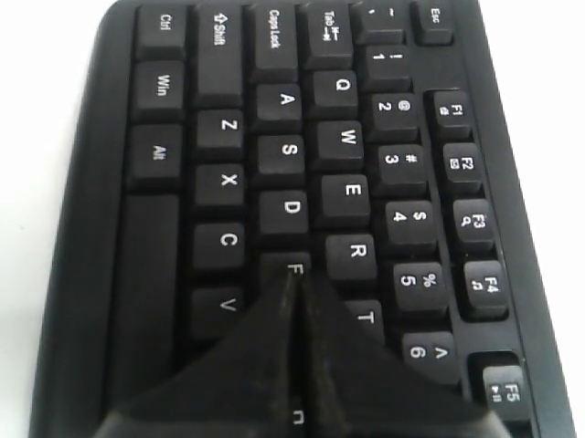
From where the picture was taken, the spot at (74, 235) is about 0.136 meters away.
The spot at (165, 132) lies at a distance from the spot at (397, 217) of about 0.077 meters.
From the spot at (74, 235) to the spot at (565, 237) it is 0.164 meters.
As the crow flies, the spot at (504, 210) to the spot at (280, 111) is 0.077 meters.
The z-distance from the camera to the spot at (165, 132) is 0.143 meters.
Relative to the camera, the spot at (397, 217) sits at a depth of 0.136 meters.
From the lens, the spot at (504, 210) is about 0.142 meters away.
